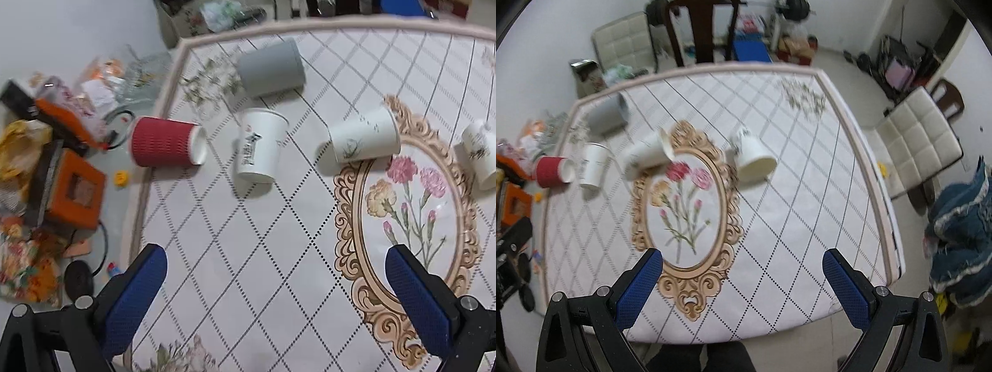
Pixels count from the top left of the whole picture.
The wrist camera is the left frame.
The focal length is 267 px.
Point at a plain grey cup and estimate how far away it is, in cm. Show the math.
Pixel: (271, 70)
Edge pixels: (239, 79), (302, 63)
Size in pixels = sqrt((302 - 239)^2 + (79 - 63)^2) = 65 px
Physical size ≈ 10.0 cm
Depth = focal length * physical size / size in pixels = 267 * 10.0 / 65 = 41.1 cm
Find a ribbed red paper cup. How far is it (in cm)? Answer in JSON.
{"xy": [166, 148], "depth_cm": 36.8}
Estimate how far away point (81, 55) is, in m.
0.53
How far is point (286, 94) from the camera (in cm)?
44.4
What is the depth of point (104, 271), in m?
0.37
